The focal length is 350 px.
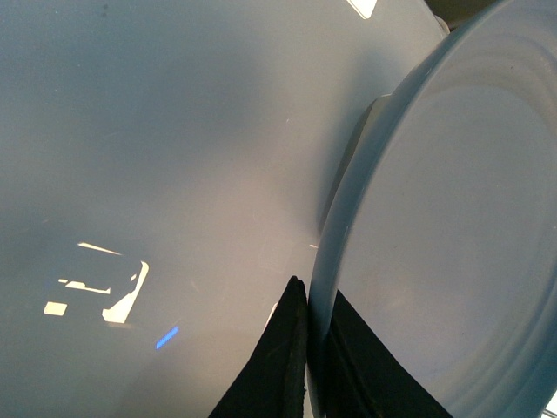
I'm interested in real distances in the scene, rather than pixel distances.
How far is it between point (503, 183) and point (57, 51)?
1.147 feet

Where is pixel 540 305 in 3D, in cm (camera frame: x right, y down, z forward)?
(14.5, 5.0, 19.0)

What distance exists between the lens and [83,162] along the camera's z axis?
32.0cm

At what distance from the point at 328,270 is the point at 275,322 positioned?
1.7 cm

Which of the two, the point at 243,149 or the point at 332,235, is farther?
the point at 243,149

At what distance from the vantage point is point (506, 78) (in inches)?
5.14

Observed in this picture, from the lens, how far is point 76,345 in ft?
1.089

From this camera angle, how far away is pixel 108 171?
1.095 ft

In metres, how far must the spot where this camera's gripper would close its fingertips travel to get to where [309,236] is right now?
0.394

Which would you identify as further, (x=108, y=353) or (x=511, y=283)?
(x=108, y=353)

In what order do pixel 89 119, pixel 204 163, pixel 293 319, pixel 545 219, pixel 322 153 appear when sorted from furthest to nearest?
pixel 322 153
pixel 204 163
pixel 89 119
pixel 545 219
pixel 293 319

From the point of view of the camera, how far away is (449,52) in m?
0.084

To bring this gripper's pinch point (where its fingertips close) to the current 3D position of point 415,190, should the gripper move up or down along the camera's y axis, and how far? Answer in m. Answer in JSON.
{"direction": "up", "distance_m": 0.030}

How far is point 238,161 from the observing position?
0.415 meters

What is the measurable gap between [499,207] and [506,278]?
0.045 metres

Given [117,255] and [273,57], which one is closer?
[117,255]

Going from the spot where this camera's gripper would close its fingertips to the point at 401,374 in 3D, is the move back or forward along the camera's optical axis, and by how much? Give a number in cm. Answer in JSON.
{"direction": "back", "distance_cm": 3.6}

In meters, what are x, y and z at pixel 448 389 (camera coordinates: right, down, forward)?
(0.082, 0.085, 0.166)

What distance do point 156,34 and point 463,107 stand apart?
1.058ft

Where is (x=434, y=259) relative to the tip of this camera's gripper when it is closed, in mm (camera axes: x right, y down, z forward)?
(54, -3, 38)

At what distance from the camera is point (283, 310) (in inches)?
3.25

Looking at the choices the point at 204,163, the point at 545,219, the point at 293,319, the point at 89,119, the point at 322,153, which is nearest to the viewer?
the point at 293,319

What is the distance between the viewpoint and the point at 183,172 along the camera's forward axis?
378 mm

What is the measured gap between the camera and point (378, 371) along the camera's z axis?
0.067 m

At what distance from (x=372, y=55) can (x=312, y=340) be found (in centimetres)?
54.0

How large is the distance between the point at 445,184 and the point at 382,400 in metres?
0.096

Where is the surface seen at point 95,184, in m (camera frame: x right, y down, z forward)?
(-0.174, -0.028, 0.328)
